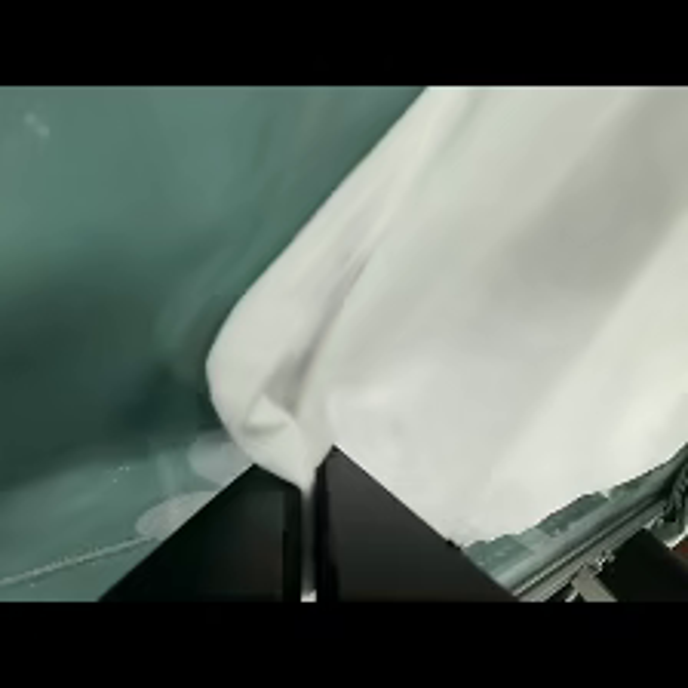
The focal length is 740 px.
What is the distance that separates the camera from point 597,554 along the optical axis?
64.4cm

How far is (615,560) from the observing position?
0.692m

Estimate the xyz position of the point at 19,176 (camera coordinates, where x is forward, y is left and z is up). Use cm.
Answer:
(10.0, 4.1, 2.4)

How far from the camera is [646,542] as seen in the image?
0.714 meters

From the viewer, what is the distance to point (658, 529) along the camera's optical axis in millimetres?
780

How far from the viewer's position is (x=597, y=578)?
0.676m

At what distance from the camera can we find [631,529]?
69.4 cm

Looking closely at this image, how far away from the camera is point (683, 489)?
0.766 meters

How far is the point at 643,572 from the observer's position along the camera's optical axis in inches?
26.81

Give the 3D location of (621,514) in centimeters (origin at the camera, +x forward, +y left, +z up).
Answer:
(62.5, -25.6, -13.5)

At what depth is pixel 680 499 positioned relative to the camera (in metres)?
0.773

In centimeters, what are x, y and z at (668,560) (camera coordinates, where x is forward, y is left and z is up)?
(69.4, -32.7, -19.3)
